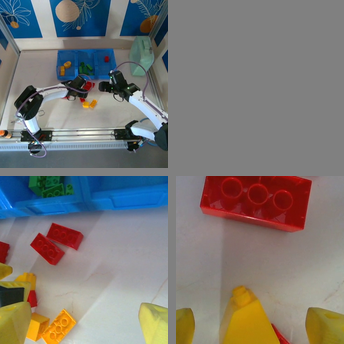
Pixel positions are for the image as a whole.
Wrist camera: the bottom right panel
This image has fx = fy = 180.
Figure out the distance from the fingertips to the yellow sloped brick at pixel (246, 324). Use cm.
0.6 cm
